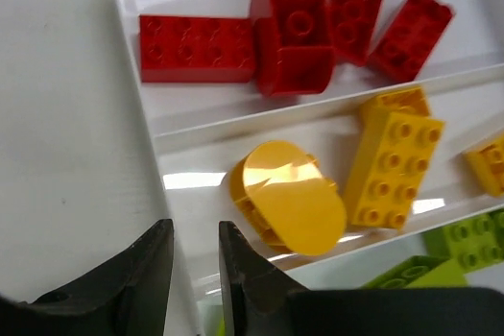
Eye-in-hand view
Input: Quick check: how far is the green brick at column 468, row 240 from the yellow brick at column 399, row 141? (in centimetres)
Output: 7.9
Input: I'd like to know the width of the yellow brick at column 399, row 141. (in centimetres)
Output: 3.6
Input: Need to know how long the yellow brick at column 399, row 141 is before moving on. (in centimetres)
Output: 6.0
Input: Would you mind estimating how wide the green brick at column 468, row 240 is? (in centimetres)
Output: 3.8
